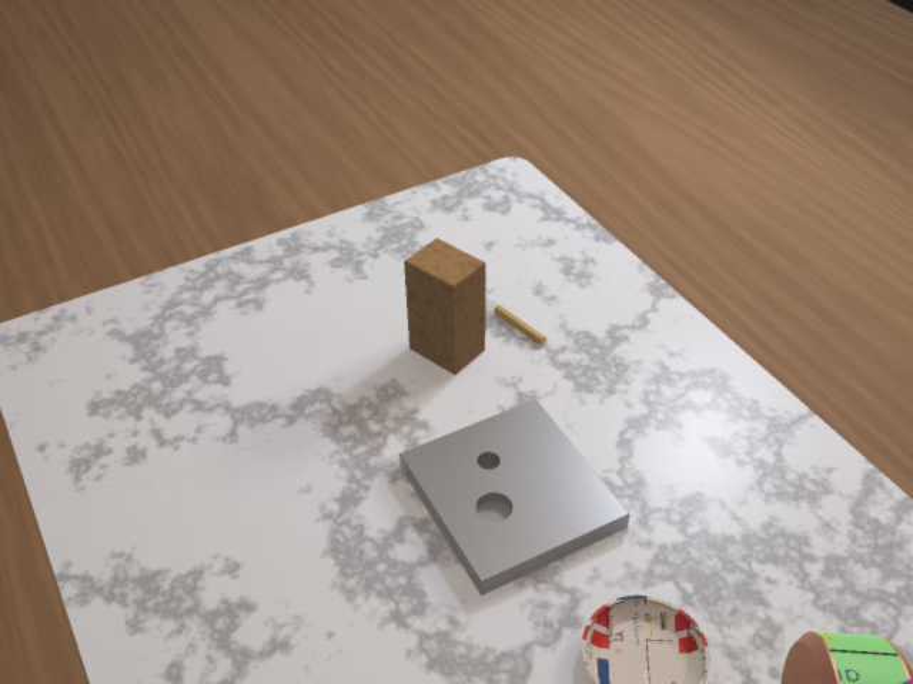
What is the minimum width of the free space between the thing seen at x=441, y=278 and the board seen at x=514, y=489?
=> 48 mm
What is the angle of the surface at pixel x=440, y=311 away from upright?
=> 0 deg
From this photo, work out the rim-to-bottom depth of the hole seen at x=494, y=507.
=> 7 mm
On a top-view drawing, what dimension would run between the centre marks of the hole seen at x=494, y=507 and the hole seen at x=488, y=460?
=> 31 mm
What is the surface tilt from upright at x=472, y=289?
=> 0 deg
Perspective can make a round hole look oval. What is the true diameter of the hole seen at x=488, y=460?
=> 12 mm
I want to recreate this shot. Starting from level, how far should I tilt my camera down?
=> 43 deg
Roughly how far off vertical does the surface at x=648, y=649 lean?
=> 90 deg
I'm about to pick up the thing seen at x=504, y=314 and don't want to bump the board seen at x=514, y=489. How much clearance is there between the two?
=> 55 mm
